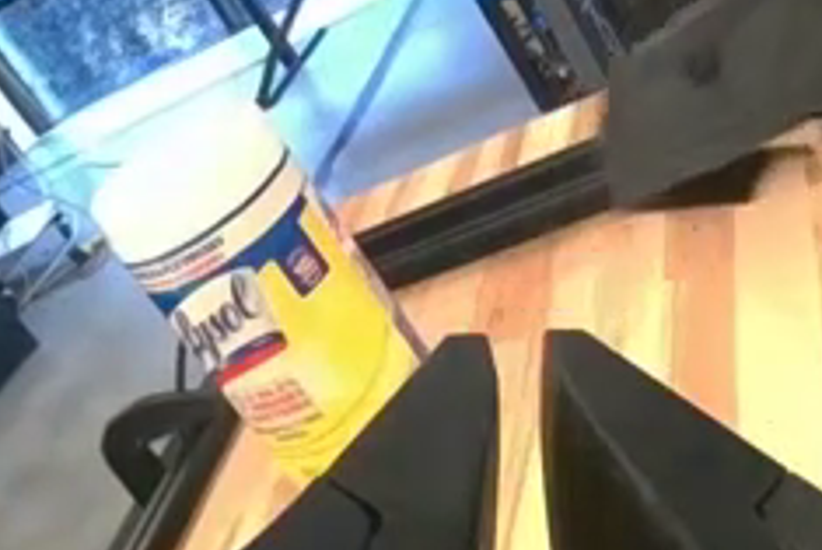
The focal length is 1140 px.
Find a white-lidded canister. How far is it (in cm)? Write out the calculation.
Location: (215, 222)
Edge pixels: (185, 342), (337, 235)
Size in the image = √((337 − 185)² + (342 − 235)²) = 186 px
Physical size ≈ 9.6 cm
Depth = focal length × physical size / size in the image = 1140 × 9.6 / 186 = 58.8 cm
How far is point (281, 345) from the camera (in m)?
0.582
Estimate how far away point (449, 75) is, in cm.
380.7
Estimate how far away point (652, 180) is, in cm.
14.6
